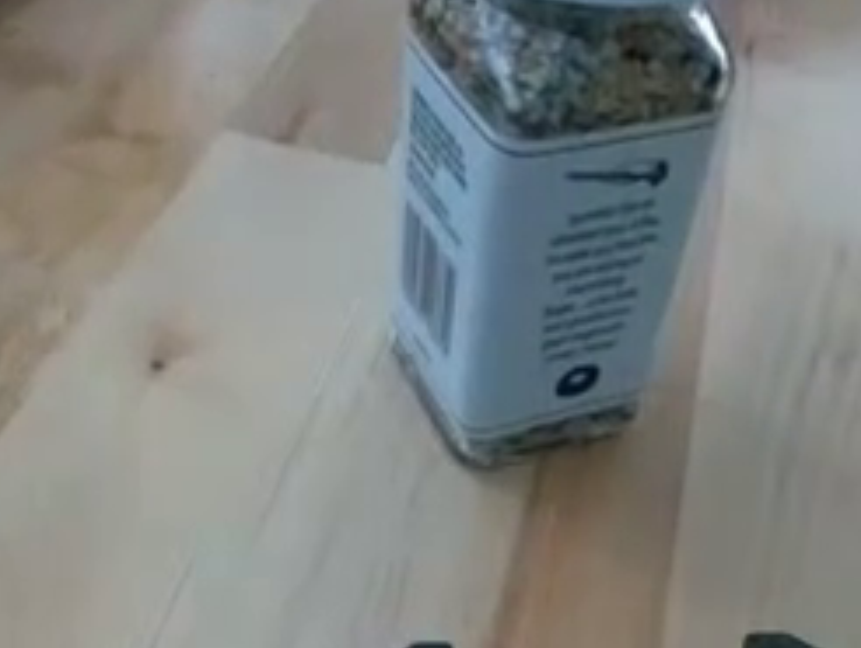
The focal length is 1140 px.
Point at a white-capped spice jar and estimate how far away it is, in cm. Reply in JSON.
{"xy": [565, 169], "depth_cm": 17.8}
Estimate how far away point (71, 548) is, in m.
0.21
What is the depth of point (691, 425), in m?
0.24
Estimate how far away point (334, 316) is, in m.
0.26
